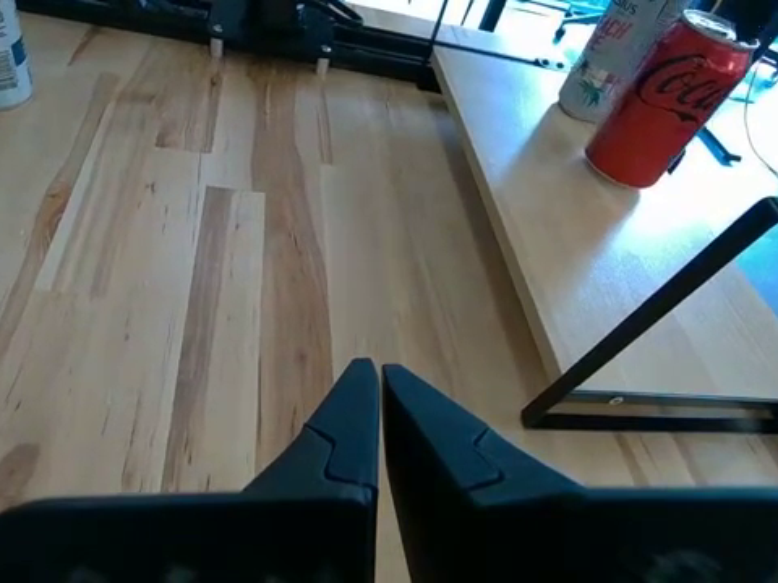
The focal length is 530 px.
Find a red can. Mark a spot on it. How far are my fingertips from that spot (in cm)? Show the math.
Where the fingertips would meet: at (392, 383), depth ≈ 10.9 cm
Red can: at (692, 72), depth ≈ 37.9 cm
Ahead = object depth − fingertip depth = 37.9 − 10.9 = 27.0 cm
Right of the fingertips ≈ 24.4 cm
Down from the fingertips ≈ -18.0 cm
Total distance = √(ahead² + right² + down²) = √(27.0² + 24.4² + (-18.0)²) = 40.6 cm
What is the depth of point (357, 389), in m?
0.087
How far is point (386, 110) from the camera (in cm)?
52.5
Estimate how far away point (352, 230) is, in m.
0.397
